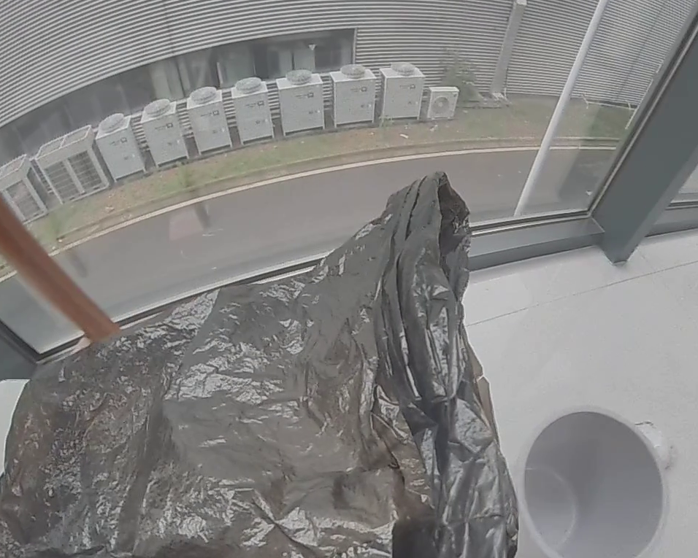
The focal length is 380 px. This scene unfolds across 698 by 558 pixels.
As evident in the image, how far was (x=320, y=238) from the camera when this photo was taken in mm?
760

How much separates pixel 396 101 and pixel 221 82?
0.255 meters

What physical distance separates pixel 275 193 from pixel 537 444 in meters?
0.561

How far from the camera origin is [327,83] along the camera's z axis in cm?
54.5

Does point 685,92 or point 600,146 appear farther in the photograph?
point 600,146

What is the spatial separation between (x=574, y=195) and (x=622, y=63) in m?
0.356

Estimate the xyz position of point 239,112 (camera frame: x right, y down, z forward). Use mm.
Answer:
(-160, -233, 542)

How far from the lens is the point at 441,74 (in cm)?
57.0

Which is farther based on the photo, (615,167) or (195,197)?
(615,167)

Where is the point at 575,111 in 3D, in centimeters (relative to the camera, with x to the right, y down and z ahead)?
(42.3, -36.4, 66.2)

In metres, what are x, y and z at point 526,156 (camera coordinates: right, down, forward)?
(0.347, -0.270, 0.730)

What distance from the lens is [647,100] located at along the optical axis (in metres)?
0.657

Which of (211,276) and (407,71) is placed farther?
(211,276)

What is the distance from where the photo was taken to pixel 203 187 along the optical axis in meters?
0.607

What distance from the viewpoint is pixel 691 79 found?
54.8 cm

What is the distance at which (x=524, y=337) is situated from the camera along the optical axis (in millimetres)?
735

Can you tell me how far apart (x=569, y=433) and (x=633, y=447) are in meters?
0.098

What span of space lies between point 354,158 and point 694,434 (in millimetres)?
912

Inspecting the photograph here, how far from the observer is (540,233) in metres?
0.857

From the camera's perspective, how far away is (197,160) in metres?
0.575

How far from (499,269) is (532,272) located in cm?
8.7
